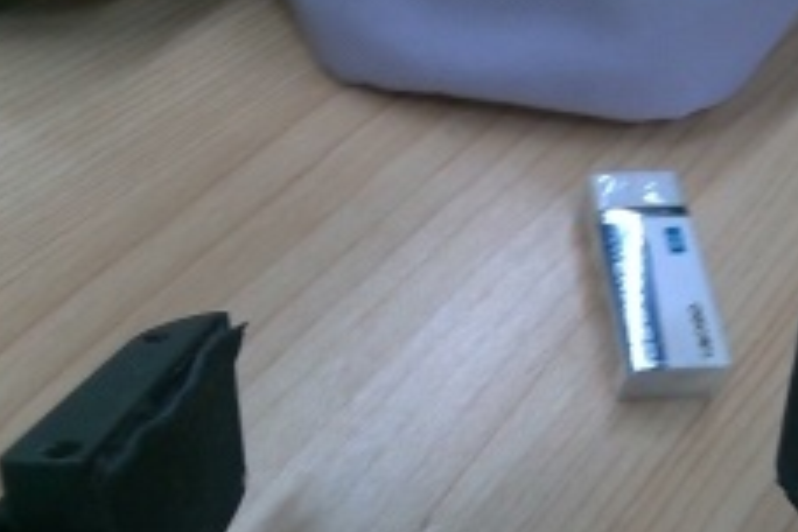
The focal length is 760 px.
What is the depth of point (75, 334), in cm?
13.4
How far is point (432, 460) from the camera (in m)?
0.127
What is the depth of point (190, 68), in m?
0.164
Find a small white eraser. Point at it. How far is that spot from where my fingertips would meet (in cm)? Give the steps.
Where the fingertips would meet: pixel (533, 384), depth ≈ 11.2 cm
Small white eraser: pixel (663, 306), depth ≈ 13.0 cm
Forward = object depth - fingertip depth = 13.0 - 11.2 = 1.8 cm
Right of the fingertips ≈ 2.4 cm
Down from the fingertips ≈ -1.3 cm
Total distance = √(forward² + right² + down²) = √(1.8² + 2.4² + (-1.3)²) = 3.3 cm
